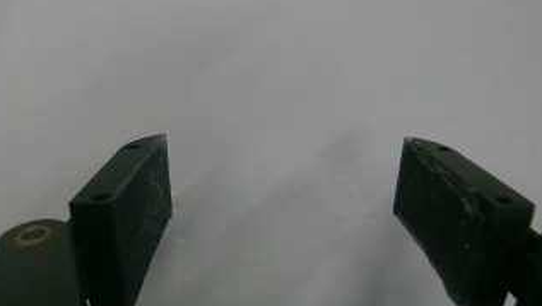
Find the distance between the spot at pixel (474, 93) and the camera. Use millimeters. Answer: About 147 mm.
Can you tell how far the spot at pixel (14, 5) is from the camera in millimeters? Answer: About 144 mm from the camera.
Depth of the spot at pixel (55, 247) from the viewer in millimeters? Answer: Looks like 65 mm.
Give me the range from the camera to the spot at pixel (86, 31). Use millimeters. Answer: Approximately 142 mm.
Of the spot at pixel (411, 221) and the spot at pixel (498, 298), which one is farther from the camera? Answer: That's the spot at pixel (411, 221).
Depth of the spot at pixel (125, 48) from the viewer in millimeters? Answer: It's 140 mm away.
